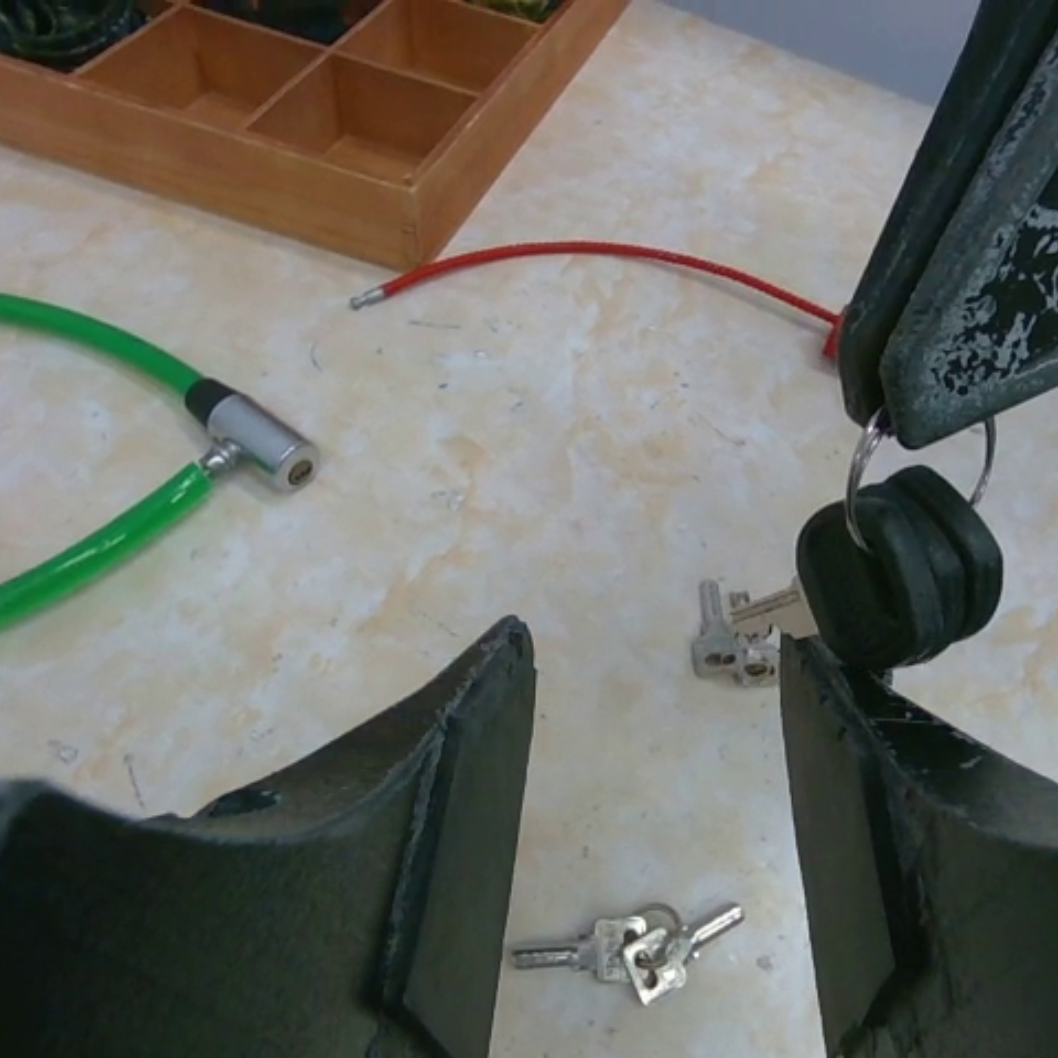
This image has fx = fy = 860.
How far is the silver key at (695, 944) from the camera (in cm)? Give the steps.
Actual size ≈ 3.9 cm
Opposite edges: (631, 977), (741, 921)
Size in pixels = sqrt((741 - 631)^2 + (977 - 921)^2) = 123 px
Distance = focal length * actual size / size in pixels = 860 * 3.9 / 123 = 27.3 cm
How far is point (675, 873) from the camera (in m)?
0.276
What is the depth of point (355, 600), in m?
0.315
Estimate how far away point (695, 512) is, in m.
0.360
